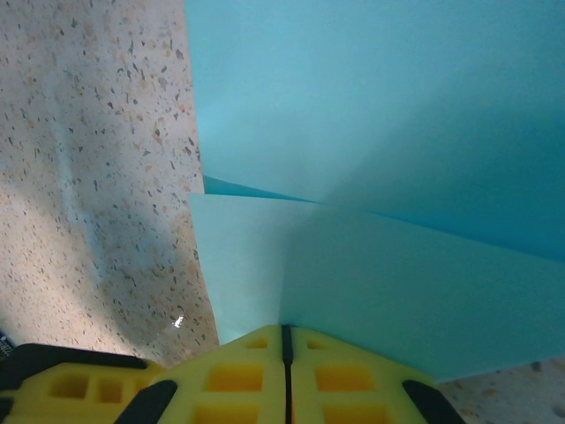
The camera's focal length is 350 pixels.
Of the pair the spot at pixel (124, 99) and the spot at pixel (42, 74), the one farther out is the spot at pixel (42, 74).
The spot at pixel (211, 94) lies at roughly 83 mm from the camera.
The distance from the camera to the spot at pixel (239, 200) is 86 mm.
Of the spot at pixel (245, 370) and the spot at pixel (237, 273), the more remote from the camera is the spot at pixel (237, 273).
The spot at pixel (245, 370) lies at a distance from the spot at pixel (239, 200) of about 39 mm.
